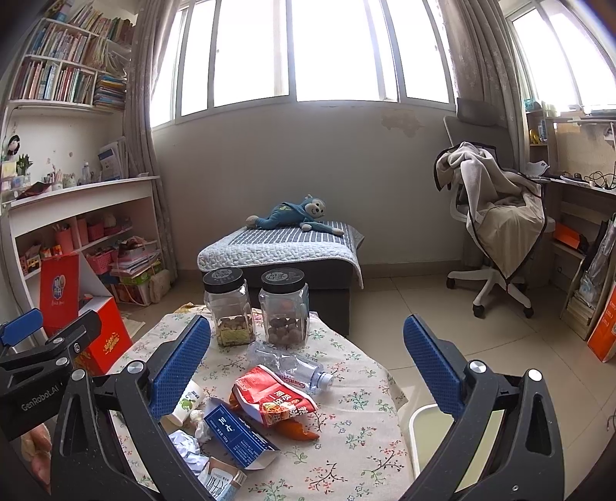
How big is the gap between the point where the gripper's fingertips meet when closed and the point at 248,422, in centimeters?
29.2

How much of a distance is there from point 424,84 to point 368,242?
1081 millimetres

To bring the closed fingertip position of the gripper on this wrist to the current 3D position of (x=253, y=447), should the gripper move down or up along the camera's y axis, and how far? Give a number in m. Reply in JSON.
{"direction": "down", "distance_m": 0.208}

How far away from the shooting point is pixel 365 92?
3.747 feet

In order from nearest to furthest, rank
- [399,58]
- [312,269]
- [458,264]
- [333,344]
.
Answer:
[333,344] → [312,269] → [399,58] → [458,264]

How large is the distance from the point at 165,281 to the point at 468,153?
176.7cm

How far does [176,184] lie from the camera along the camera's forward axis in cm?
129.2

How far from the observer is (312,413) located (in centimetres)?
32.7

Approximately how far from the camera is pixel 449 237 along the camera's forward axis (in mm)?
1316

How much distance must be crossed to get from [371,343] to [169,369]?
0.886m

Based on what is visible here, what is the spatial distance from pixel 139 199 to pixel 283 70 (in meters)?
1.178

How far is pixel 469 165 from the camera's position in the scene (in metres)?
0.783

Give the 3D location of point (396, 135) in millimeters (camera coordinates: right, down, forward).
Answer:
(496, -654, 1160)

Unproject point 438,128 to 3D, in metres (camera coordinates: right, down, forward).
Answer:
(0.773, -0.736, 1.119)

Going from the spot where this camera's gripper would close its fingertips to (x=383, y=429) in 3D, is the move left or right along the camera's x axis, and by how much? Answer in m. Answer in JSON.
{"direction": "right", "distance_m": 0.115}

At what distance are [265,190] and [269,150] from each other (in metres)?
0.232

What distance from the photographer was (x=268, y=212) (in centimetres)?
133.0

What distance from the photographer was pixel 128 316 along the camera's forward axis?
103.8 centimetres

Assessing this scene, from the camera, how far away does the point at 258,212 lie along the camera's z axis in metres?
1.333

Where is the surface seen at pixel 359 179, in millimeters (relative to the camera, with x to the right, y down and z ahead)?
(280, -400, 1250)

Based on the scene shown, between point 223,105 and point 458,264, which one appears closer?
point 223,105

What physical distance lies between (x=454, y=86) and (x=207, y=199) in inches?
67.96

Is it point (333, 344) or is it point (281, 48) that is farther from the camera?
point (281, 48)

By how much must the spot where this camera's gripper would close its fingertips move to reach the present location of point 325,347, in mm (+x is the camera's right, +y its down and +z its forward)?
(38, 174, 370)

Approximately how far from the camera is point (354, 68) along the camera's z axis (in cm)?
109.0

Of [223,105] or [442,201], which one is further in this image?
[442,201]

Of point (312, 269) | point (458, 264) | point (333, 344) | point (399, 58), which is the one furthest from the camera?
point (458, 264)
